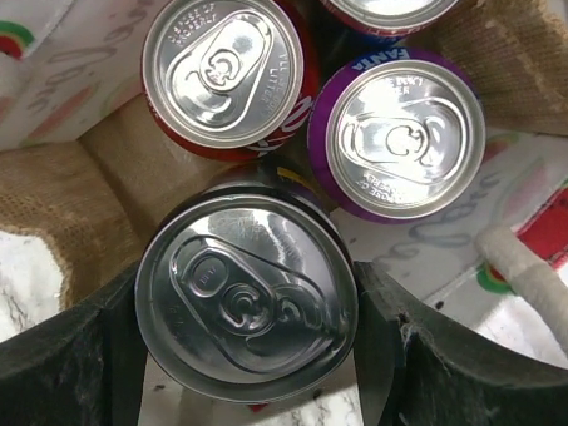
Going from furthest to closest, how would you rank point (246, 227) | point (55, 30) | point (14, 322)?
point (14, 322), point (55, 30), point (246, 227)

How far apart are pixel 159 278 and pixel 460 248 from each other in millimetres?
109

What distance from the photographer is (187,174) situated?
0.927ft

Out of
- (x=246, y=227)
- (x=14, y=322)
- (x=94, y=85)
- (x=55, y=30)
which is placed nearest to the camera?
(x=246, y=227)

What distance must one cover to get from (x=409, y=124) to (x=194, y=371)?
0.340 feet

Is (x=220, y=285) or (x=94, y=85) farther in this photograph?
(x=94, y=85)

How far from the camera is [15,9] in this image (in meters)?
0.137

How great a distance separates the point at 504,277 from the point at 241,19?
0.378ft

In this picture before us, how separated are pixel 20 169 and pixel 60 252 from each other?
67 millimetres

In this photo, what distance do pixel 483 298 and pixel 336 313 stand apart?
5.6 cm

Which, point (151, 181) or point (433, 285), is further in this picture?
point (151, 181)

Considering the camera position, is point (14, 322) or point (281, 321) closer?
point (281, 321)

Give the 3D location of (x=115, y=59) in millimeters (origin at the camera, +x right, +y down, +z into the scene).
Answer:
(-74, -67, 214)

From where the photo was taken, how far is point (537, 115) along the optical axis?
0.176 metres

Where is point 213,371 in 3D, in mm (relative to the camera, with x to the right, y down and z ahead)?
(-17, 39, 122)

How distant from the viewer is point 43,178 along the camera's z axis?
0.194 m

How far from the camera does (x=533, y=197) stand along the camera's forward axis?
165mm

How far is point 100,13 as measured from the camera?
168 mm

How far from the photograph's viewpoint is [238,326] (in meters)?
0.120

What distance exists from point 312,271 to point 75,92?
0.155 meters

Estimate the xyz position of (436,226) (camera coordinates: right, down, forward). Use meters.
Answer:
(0.062, 0.005, 0.200)

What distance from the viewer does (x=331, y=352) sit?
122 millimetres

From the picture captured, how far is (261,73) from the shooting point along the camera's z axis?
16.4 cm
